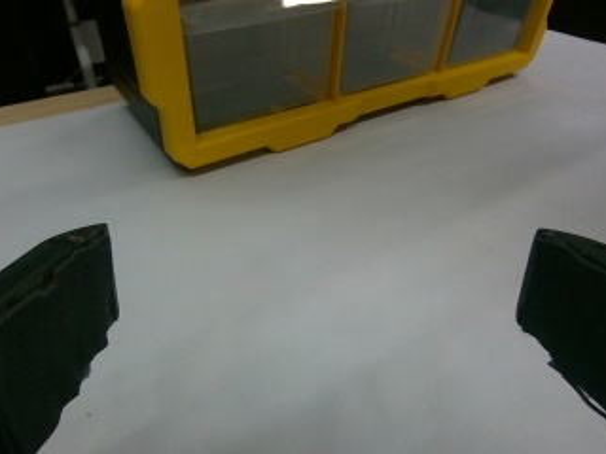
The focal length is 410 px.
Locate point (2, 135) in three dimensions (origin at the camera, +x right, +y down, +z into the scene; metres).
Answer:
(-0.238, -0.073, 0.310)

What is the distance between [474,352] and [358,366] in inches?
2.07

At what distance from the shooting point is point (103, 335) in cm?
7.9

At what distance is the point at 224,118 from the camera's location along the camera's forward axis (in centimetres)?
27.6

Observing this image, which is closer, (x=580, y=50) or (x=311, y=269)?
(x=311, y=269)

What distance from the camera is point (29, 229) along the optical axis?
0.23m

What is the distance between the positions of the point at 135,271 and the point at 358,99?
218mm

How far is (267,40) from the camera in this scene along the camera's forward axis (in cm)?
26.0

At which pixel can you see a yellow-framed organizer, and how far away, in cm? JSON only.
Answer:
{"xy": [158, 86], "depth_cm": 22.8}

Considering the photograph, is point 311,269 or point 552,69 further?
point 552,69

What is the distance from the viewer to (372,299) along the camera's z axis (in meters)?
0.20

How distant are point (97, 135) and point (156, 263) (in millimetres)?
162

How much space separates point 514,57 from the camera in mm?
422

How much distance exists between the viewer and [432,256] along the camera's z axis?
0.759 ft

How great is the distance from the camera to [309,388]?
0.17m

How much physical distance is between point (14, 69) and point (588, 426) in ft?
5.66

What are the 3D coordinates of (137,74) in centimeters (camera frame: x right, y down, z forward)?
(-9.6, -8.8, 23.2)

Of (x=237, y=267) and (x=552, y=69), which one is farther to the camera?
(x=552, y=69)
